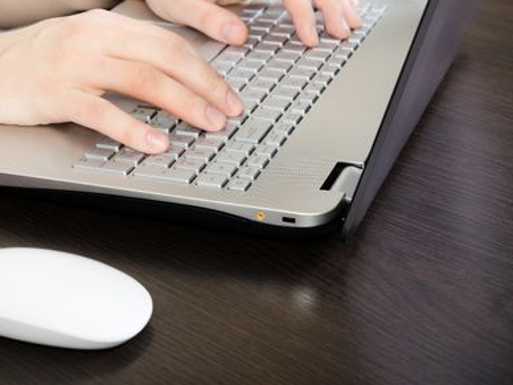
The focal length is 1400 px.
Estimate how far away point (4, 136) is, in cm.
86.0
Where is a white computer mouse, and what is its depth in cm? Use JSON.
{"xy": [45, 298], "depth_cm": 69.9}
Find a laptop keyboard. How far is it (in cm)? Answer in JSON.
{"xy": [263, 98], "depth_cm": 88.0}
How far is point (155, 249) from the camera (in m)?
0.775
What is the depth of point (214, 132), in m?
0.834
